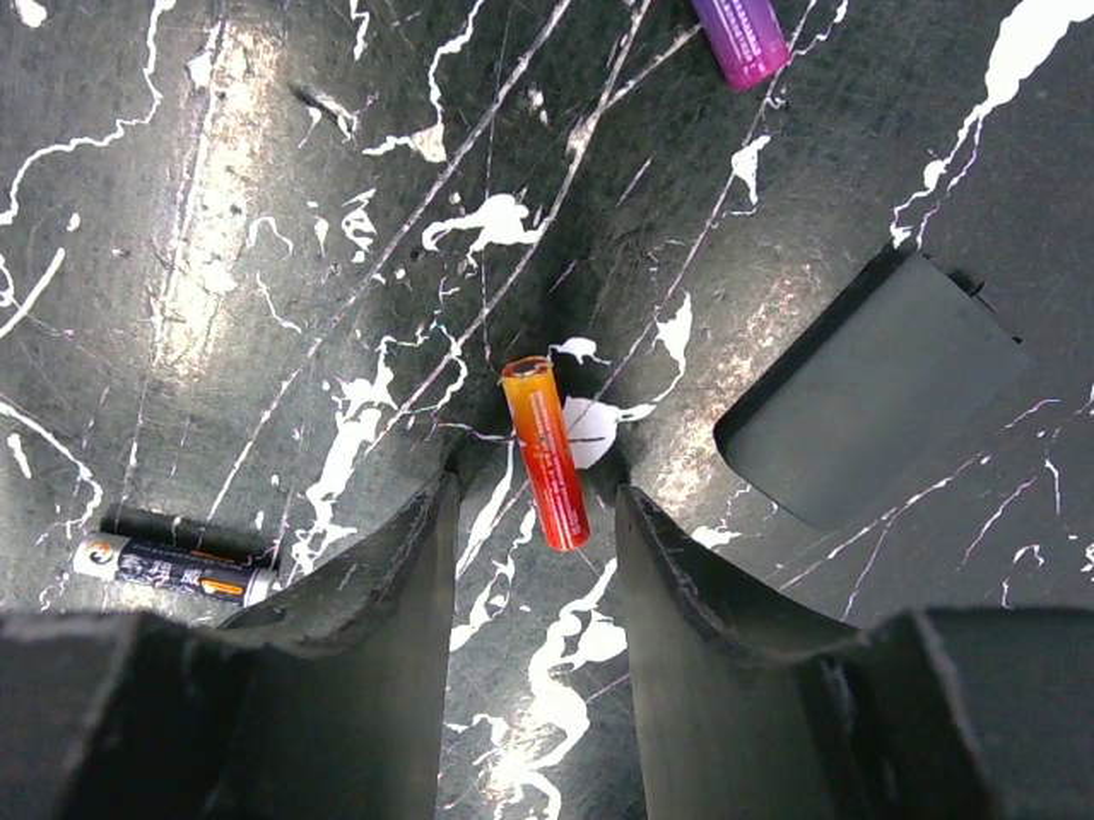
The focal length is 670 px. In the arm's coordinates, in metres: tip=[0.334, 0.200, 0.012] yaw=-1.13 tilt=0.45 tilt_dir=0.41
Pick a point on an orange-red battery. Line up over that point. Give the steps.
Orange-red battery: at (530, 388)
Spot straight below the gripper: (545, 504)
Error right in the picture ≈ -0.002 m
Error up in the picture ≈ 0.031 m
Picture right, in the arm's axes = (cos(yaw), sin(yaw)) = (cos(-1.13), sin(-1.13)) = (0.427, -0.904)
Picture up, in the arm's axes = (-sin(yaw), cos(yaw)) = (0.904, 0.427)
Move = error right × picture right + error up × picture up = -0.002 × (0.427, -0.904) + 0.031 × (0.904, 0.427) = (0.027, 0.015) m
New position = tip + move = (0.334, 0.200) + (0.027, 0.015) = (0.361, 0.215) m
Length of the move = √(0.027² + 0.015²) = 0.031 m
Already lined up (within 0.02 m)? 0.031 ≥ 0.02, so no
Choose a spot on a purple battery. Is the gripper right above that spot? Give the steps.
Purple battery: at (742, 26)
Spot straight below the gripper: (545, 504)
Error right in the picture ≈ 0.031 m
Error up in the picture ≈ 0.092 m
Picture right, in the arm's axes = (cos(yaw), sin(yaw)) = (cos(-1.13), sin(-1.13)) = (0.427, -0.904)
Picture up, in the arm's axes = (-sin(yaw), cos(yaw)) = (0.904, 0.427)
Move = error right × picture right + error up × picture up = 0.031 × (0.427, -0.904) + 0.092 × (0.904, 0.427) = (0.096, 0.011) m
New position = tip + move = (0.334, 0.200) + (0.096, 0.011) = (0.430, 0.211) m
Length of the move = √(0.096² + 0.011²) = 0.097 m
Lined up (within 0.02 m)? 0.097 ≥ 0.02, so no
